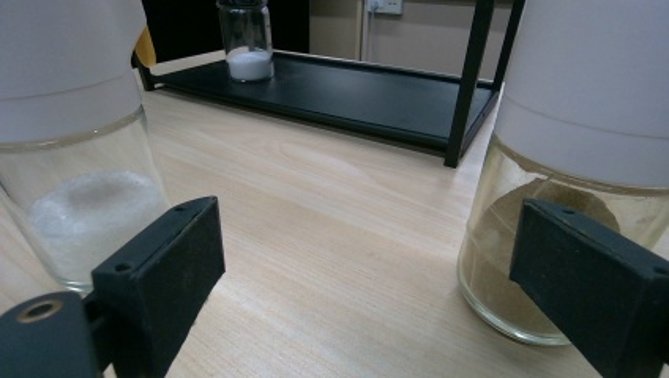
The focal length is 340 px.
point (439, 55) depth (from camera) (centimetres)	161.0
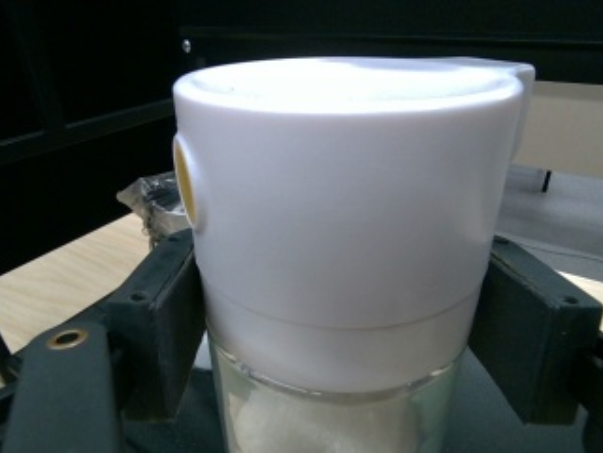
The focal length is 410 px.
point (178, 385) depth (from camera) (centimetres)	7.4
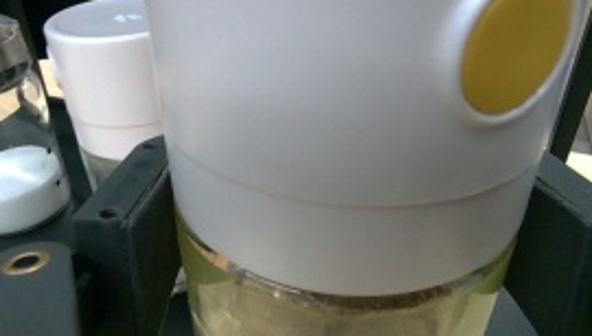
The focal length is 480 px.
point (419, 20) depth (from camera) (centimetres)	3.6
